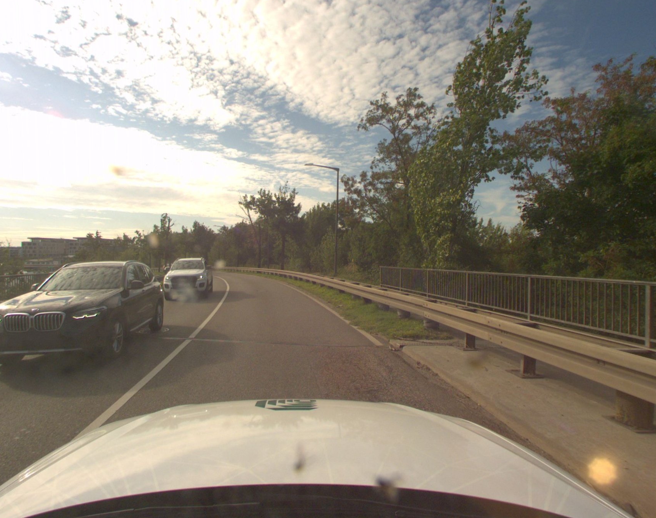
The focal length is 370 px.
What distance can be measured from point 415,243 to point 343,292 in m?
5.67

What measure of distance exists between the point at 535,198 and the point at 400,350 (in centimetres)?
977

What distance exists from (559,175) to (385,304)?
380 inches

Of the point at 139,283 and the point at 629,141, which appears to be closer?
the point at 139,283

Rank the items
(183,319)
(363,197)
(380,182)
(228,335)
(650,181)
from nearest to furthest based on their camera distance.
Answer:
(228,335), (183,319), (650,181), (363,197), (380,182)

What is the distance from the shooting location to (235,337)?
7413mm

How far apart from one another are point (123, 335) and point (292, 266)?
131ft

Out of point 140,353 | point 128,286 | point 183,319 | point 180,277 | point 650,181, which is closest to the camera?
point 140,353

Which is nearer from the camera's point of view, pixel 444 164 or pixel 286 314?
pixel 286 314

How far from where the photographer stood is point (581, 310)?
8719 mm

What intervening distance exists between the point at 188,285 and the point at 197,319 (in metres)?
5.51

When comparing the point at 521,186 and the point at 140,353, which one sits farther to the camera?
the point at 521,186

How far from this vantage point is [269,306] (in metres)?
12.4

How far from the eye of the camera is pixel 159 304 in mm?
8694

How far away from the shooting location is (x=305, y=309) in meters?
11.6

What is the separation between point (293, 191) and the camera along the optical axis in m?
32.7

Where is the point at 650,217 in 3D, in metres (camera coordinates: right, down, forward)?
(8.55, -1.09, 11.27)

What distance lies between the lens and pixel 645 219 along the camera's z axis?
11.3 metres

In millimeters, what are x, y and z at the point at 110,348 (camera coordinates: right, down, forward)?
(-3478, 1409, 5523)

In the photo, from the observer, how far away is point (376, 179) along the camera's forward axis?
17.9 metres

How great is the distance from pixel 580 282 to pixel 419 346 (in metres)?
3.51

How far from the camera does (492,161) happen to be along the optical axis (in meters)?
12.1

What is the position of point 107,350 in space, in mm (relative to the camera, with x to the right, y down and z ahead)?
(-3530, 1438, 5527)
